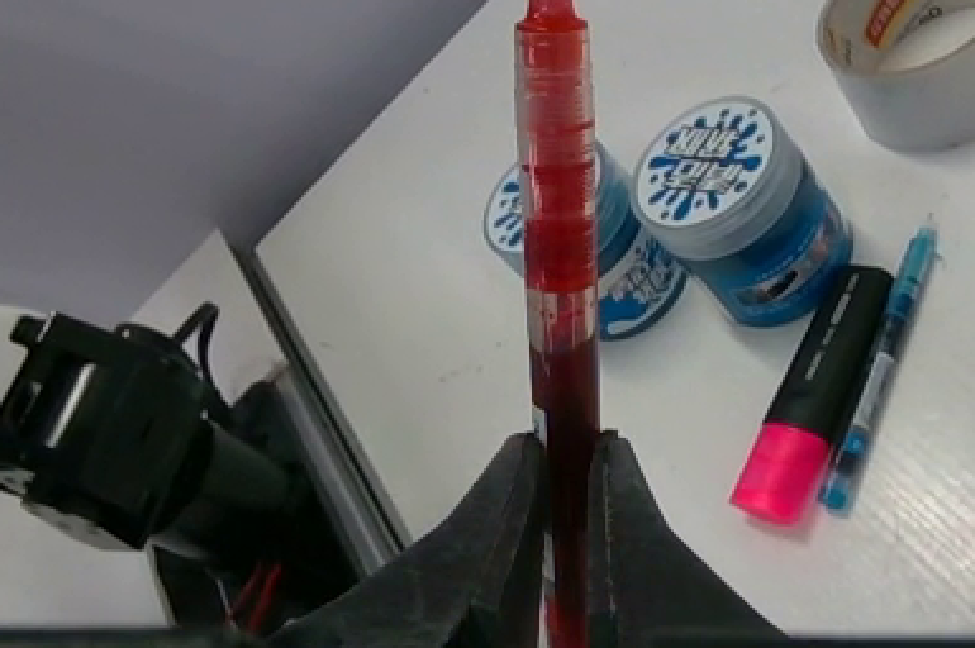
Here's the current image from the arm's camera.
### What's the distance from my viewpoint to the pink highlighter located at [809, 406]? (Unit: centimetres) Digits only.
35.6

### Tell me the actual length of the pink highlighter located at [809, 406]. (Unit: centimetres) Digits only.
10.6

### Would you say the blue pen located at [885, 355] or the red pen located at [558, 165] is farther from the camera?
blue pen

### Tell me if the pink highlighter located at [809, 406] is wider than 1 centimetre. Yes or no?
Yes

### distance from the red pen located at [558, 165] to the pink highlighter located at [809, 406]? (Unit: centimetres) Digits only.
25.1

